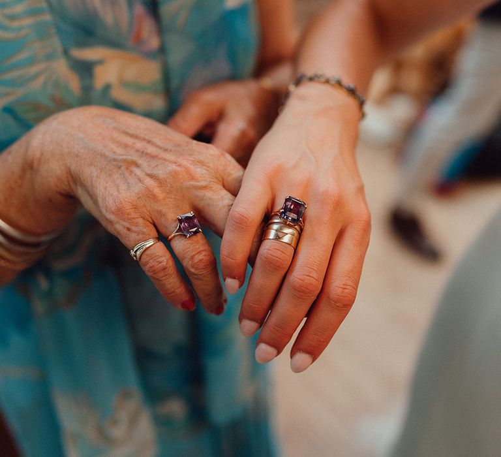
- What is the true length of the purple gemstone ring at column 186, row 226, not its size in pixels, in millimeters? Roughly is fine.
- ~25 millimeters
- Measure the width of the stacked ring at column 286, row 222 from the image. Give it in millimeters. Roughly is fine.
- ~24 millimeters
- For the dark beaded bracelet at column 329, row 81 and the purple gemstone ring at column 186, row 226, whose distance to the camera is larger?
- the dark beaded bracelet
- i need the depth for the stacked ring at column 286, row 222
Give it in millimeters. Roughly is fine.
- ~464 millimeters
